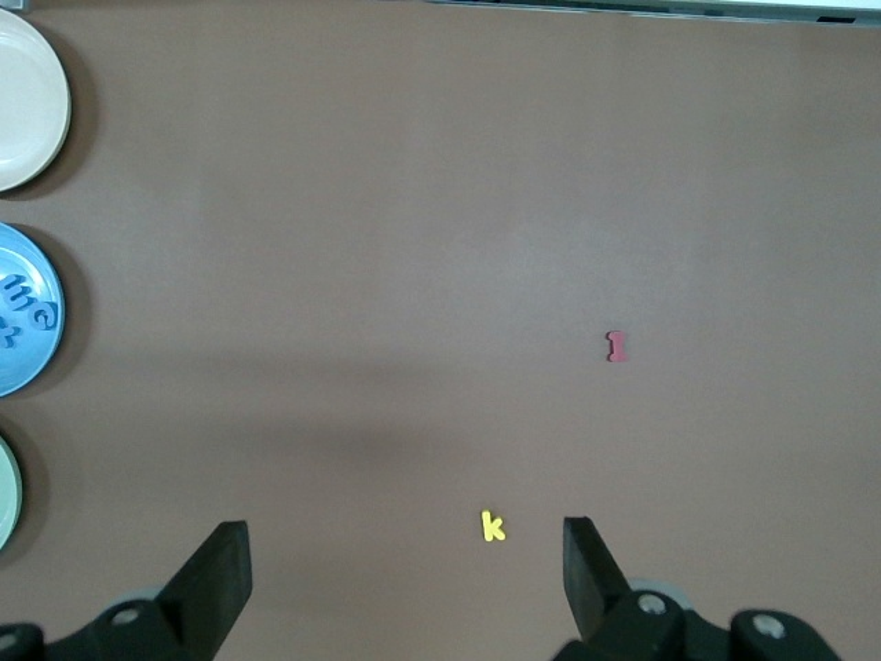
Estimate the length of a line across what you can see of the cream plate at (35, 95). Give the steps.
Actual size ≈ 15.3 cm
Edge pixels: (35, 29), (35, 175)
Apparent size = 175 − 29 = 146 px
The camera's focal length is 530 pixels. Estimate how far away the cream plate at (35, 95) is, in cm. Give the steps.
Depth = focal length × actual size / apparent size = 530 × 15.3 / 146 = 55.5 cm
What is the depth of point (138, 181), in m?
0.585
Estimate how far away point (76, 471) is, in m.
0.599
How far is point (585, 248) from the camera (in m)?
0.570
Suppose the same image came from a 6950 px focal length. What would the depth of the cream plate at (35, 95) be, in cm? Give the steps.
Depth = focal length × actual size / apparent size = 6950 × 15.3 / 146 = 728.3 cm
